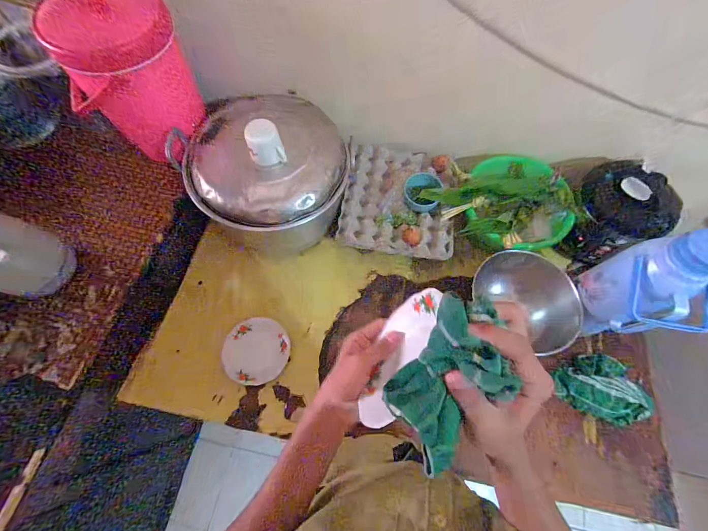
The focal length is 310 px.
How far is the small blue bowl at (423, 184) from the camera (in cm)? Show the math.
Opposite edges: (423, 172), (423, 213)
Real size: about 10.6 cm
Size in pixels = 213 - 172 = 41 px
Depth = focal length * real size / size in pixels = 310 * 10.6 / 41 = 80.1 cm
